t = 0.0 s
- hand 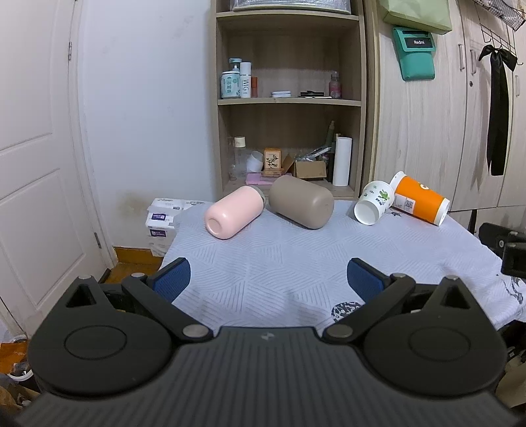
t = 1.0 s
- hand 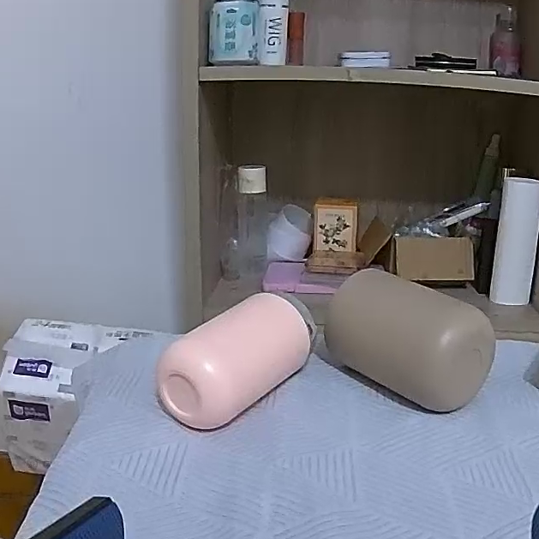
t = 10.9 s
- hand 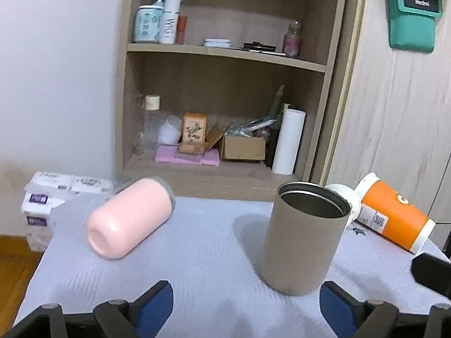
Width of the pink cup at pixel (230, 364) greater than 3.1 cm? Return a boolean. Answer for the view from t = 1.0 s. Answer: true
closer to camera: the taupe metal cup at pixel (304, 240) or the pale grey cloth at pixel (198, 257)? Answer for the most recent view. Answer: the taupe metal cup
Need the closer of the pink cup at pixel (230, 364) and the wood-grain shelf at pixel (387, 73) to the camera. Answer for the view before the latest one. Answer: the pink cup
